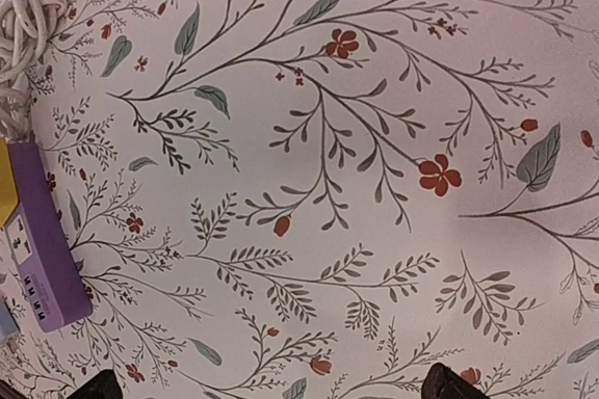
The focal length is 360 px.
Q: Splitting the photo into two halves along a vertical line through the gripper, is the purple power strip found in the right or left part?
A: left
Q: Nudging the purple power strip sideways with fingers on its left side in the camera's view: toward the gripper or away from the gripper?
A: toward the gripper
